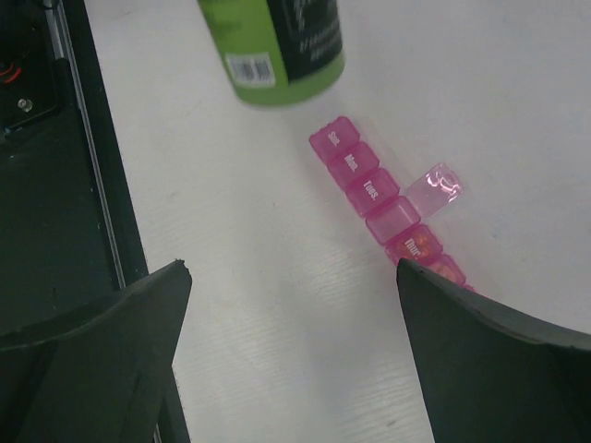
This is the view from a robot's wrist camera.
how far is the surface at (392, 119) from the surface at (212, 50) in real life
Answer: 19.8 centimeters
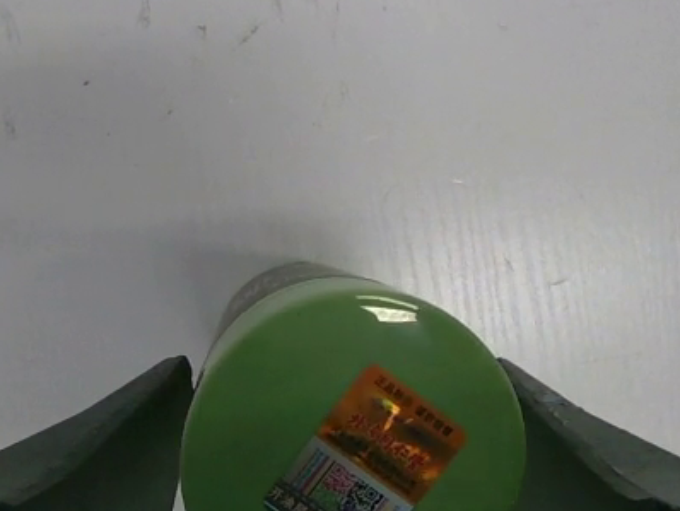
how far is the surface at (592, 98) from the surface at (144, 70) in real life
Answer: 13.3 centimeters
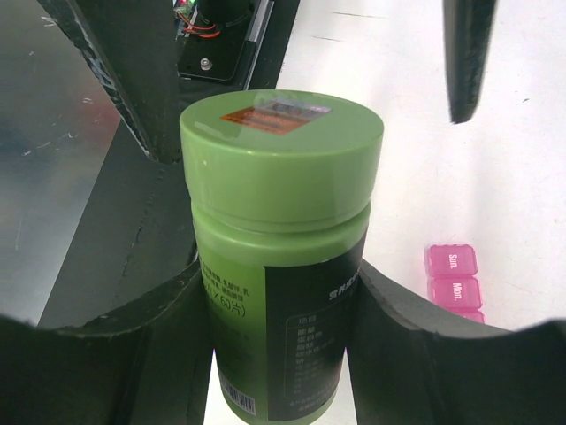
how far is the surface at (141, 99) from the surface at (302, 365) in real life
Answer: 9.7 centimeters
